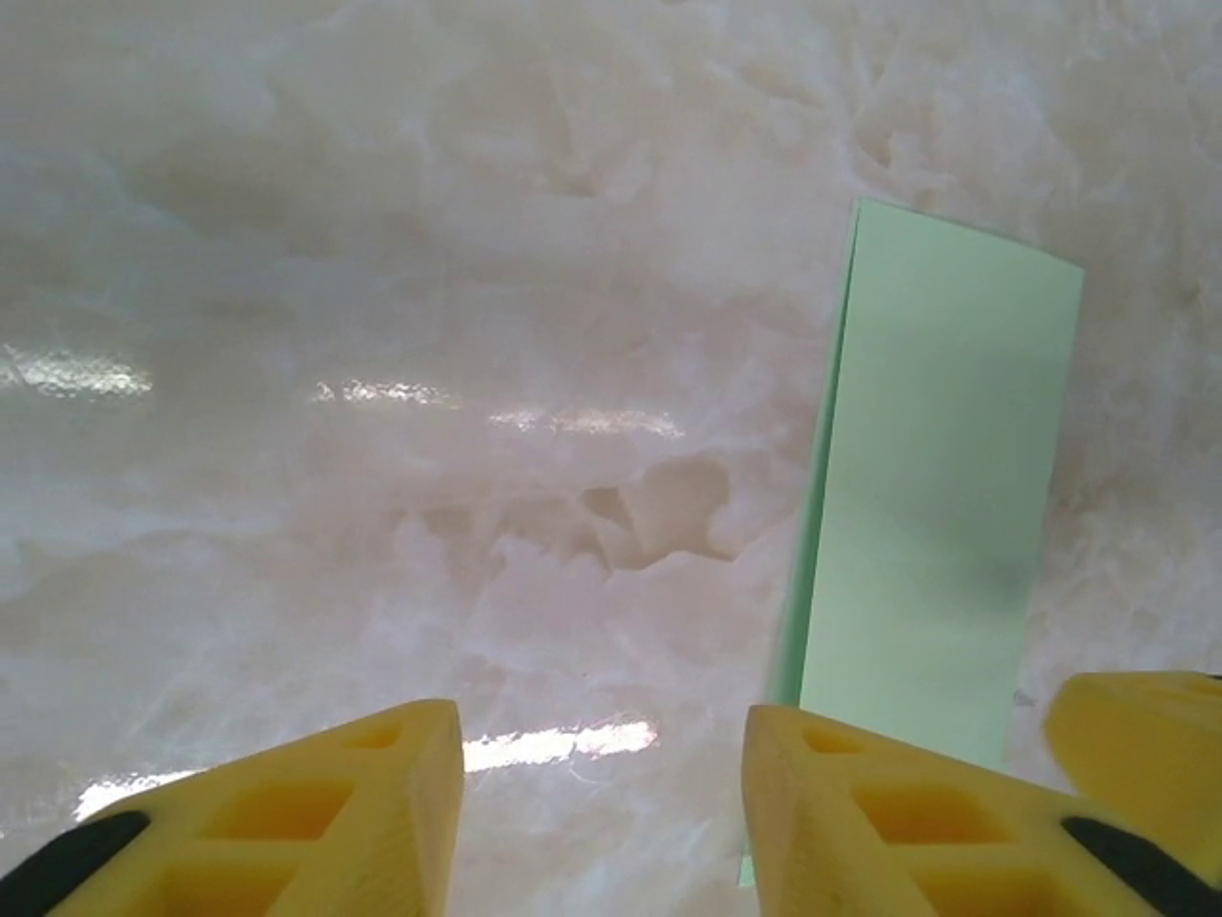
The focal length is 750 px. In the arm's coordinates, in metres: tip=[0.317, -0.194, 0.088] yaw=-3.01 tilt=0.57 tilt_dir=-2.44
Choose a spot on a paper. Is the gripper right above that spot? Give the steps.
Paper: pixel (948, 363)
Going straight down, the gripper lands at: (434, 576)
Gap right in the image ≈ 0.150 m
Gap up in the image ≈ 0.043 m
Image right, in the arm's axes = (cos(yaw), sin(yaw)) = (cos(-3.01), sin(-3.01)) = (-0.991, -0.131)
Image up, in the arm's axes = (-sin(yaw), cos(yaw)) = (0.131, -0.991)
Move = gap right × image right + gap up × image up = 0.150 × (-0.991, -0.131) + 0.043 × (0.131, -0.991) = (-0.143, -0.062) m
Goal = tip + move = (0.317, -0.194) + (-0.143, -0.062) = (0.174, -0.256) m
Length of the move = √((-0.143)² + (-0.062)²) = 0.156 m
Lined up (within 0.02 m)? 0.156 ≥ 0.02, so no
